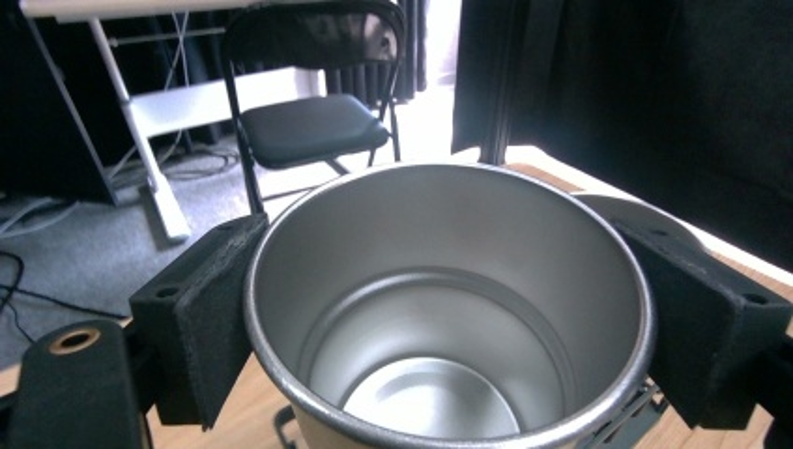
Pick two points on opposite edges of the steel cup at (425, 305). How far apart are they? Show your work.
Actual size ≈ 7.5 cm
Edge pixels: (245, 305), (653, 305)
Size in pixels = 653 − 245 = 408 px
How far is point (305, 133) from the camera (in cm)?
108.7
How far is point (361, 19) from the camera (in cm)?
93.6
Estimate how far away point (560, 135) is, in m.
1.574
